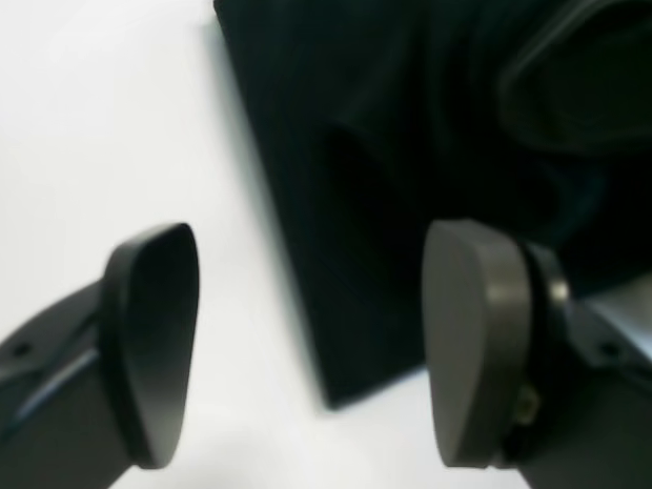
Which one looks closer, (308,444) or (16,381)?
(16,381)

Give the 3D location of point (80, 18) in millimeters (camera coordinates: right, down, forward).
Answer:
(-100, -91, 241)

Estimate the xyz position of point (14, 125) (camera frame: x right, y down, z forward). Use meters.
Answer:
(-0.119, -0.045, 0.222)

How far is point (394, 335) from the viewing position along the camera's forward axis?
18.5 cm

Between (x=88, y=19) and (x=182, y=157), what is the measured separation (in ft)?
0.255

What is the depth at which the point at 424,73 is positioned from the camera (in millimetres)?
211

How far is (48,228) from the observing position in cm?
20.5

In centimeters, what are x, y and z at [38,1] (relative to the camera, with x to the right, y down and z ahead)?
(-11.9, -10.0, 24.5)

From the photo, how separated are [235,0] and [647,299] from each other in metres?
0.187

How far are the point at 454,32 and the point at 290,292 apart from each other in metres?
0.109

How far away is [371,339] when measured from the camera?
0.608 ft

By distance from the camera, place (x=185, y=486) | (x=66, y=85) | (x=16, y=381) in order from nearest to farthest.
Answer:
(x=16, y=381) → (x=185, y=486) → (x=66, y=85)

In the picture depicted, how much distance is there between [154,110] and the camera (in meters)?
0.223

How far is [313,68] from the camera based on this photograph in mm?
220

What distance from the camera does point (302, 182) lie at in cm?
20.5

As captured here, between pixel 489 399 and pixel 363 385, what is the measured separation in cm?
10.2

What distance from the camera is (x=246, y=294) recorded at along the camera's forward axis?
193 millimetres

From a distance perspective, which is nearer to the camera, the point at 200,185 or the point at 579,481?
the point at 579,481

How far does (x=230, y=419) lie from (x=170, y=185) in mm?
87

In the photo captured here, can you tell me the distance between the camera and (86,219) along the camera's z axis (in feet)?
0.676

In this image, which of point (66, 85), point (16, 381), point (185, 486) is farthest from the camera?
point (66, 85)

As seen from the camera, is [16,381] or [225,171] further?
[225,171]
